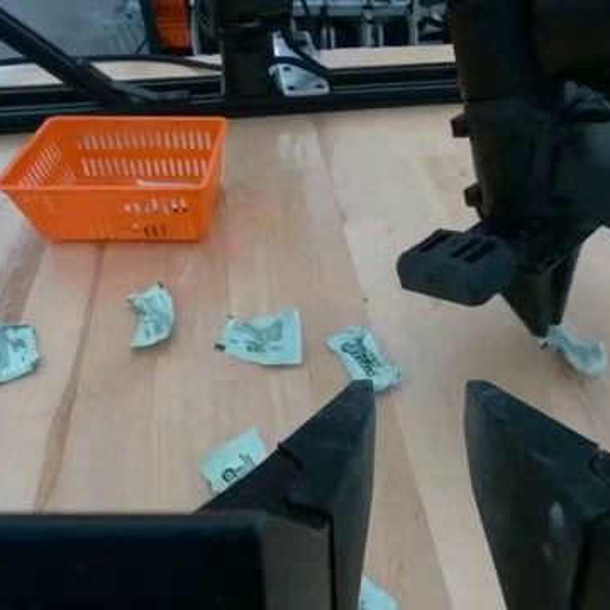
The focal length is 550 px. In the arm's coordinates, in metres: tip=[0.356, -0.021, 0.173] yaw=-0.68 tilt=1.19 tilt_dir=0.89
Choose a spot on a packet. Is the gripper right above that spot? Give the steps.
Packet: at (576, 353)
Spot straight below the gripper: below the picture
Offset right in the picture ~ 0.125 m
Offset up in the picture ~ 0.177 m
Picture right, in the arm's axes = (cos(yaw), sin(yaw)) = (cos(-0.68), sin(-0.68)) = (0.778, -0.629)
Picture up, in the arm's axes = (-sin(yaw), cos(yaw)) = (0.629, 0.778)
Move = offset right * picture right + offset up * picture up = 0.125 * (0.778, -0.629) + 0.177 * (0.629, 0.778) = (0.209, 0.059) m
Goal = tip + move = (0.356, -0.021) + (0.209, 0.059) = (0.565, 0.038) m
Length of the move = sqrt(0.209**2 + 0.059**2) = 0.217 m
Lined up (within 0.02 m)? 0.217 >= 0.02, so no
